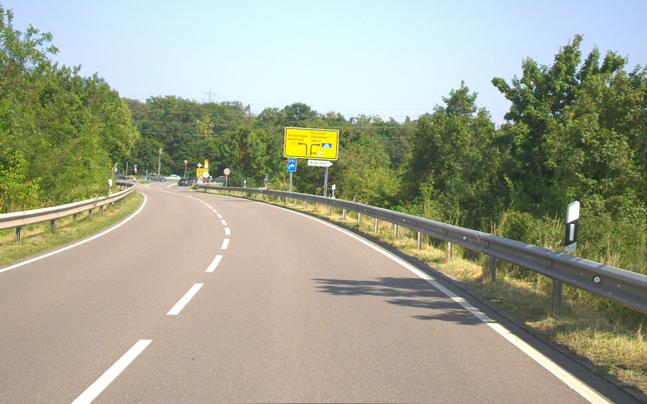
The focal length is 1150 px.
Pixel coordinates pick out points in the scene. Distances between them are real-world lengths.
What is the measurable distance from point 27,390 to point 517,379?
366cm

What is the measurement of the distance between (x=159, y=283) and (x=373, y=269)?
159 inches

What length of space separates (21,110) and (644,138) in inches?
790

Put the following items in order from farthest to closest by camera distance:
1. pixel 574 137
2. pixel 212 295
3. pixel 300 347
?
1. pixel 574 137
2. pixel 212 295
3. pixel 300 347

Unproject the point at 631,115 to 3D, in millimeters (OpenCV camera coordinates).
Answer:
(6512, -1713, 24225)

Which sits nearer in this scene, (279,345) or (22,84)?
(279,345)

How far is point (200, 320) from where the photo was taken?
12.4 m

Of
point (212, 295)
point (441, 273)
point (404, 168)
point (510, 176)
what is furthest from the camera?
point (404, 168)

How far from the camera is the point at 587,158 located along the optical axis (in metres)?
23.5

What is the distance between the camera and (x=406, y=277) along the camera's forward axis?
686 inches

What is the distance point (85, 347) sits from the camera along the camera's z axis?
10.3 m

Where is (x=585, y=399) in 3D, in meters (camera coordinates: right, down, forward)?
(1.83, 1.38, 7.98)

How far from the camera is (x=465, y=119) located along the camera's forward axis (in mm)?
47419

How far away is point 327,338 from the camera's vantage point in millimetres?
10953

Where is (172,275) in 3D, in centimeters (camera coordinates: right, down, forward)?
(-229, 118, 1772)

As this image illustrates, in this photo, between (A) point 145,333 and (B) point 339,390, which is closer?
(B) point 339,390

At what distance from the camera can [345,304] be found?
13.9m

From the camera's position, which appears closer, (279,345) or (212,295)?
(279,345)

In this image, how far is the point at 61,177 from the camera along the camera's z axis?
40.1 m

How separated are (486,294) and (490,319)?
2541 millimetres

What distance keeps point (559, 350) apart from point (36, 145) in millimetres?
27276

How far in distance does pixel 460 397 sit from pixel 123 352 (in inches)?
131

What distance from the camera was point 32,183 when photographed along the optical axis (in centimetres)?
3266
